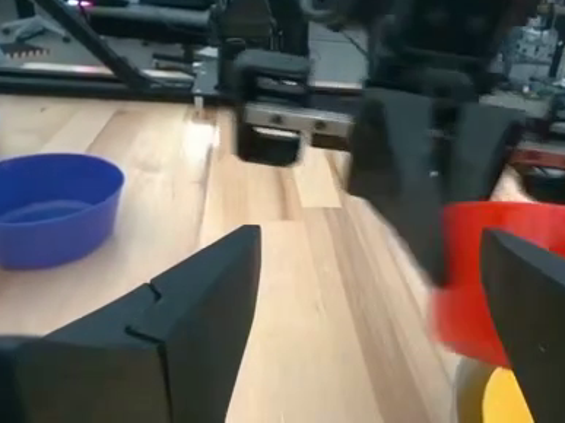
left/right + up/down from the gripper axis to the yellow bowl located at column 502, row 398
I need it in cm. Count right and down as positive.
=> (7.9, 15.1)
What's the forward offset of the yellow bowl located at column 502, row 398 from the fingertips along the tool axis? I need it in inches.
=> 3.7
